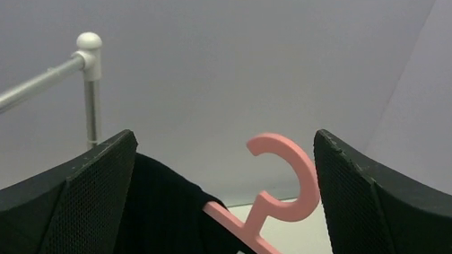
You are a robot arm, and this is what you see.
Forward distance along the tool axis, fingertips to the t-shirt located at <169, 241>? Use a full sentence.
Projected onto the approach axis, the distance from the fingertips to the t-shirt located at <169, 241> comes to 57 millimetres.

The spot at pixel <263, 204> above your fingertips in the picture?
No.

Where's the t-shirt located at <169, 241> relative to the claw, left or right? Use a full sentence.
The lateral correction needed for the t-shirt located at <169, 241> is to the left.

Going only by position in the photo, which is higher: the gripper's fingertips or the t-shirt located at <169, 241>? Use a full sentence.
In the photo, the gripper's fingertips appear higher than the t-shirt located at <169, 241>.

